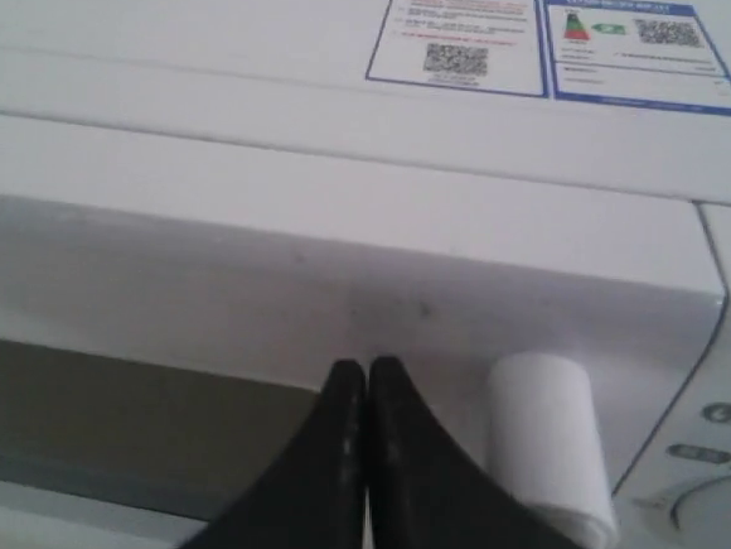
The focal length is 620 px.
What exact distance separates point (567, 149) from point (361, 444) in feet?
0.258

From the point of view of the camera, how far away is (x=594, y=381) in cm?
12.3

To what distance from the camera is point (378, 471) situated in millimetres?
96

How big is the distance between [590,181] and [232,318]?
0.078 meters

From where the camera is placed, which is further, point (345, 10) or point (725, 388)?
point (345, 10)

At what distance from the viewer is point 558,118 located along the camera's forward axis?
0.142m

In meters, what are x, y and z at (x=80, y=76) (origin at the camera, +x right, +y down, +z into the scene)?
(-0.069, -0.048, 0.149)

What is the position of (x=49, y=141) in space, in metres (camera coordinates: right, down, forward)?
(-0.066, -0.028, 0.130)

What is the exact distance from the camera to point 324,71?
154 millimetres

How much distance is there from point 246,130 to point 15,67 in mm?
64

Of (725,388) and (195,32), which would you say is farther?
(195,32)

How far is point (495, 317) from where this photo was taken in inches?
4.53

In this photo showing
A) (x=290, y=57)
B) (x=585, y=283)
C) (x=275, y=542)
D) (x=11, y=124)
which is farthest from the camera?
(x=290, y=57)

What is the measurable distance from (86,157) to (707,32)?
0.168m

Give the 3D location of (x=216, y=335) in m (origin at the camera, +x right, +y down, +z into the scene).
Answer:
(-0.031, 0.013, 0.131)

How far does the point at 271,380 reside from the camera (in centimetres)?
14.0

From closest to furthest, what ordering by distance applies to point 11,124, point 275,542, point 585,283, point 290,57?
point 275,542 < point 585,283 < point 11,124 < point 290,57

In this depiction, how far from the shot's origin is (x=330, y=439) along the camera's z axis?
0.289 feet

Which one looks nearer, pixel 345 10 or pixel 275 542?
pixel 275 542

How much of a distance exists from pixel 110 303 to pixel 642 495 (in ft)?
0.423

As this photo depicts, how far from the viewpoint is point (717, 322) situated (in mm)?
109

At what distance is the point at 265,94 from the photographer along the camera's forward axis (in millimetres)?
146

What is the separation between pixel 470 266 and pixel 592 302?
22mm
